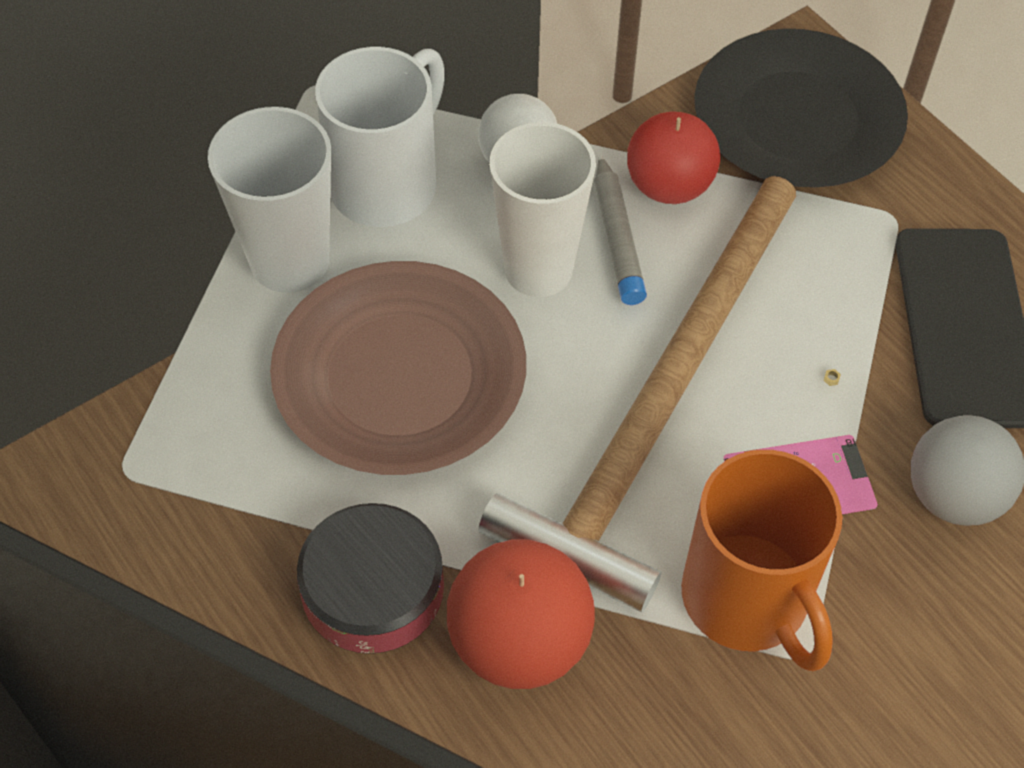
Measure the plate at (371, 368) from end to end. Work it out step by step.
Actual span ≈ 16.4 cm
Endpoints: (270, 368), (526, 368)
Span in pixels = 526 − 270 = 256 px
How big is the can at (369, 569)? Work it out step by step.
Actual span ≈ 8.9 cm
Endpoints: (353, 505), (389, 650)
Span in pixels = √((389 − 353)² + (650 − 505)²) = 149 px
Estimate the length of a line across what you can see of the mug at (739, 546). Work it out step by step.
Actual span ≈ 7.4 cm
Endpoints: (692, 536), (825, 567)
Span in pixels = √((825 − 692)² + (567 − 536)²) = 137 px
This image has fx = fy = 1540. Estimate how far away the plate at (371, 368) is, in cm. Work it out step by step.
Distance from the camera = focal length × actual span / span in pixels = 1540 × 16.4 / 256 = 98.7 cm
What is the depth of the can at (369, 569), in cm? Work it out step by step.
Distance from the camera = focal length × actual span / span in pixels = 1540 × 8.9 / 149 = 92.0 cm
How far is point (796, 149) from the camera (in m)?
1.110
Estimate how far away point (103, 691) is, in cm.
57.9
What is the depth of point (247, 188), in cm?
102.0
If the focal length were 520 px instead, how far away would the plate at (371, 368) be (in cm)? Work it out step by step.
Distance from the camera = focal length × actual span / span in pixels = 520 × 16.4 / 256 = 33.3 cm
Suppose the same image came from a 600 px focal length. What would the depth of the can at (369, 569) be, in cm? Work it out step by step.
Distance from the camera = focal length × actual span / span in pixels = 600 × 8.9 / 149 = 35.8 cm
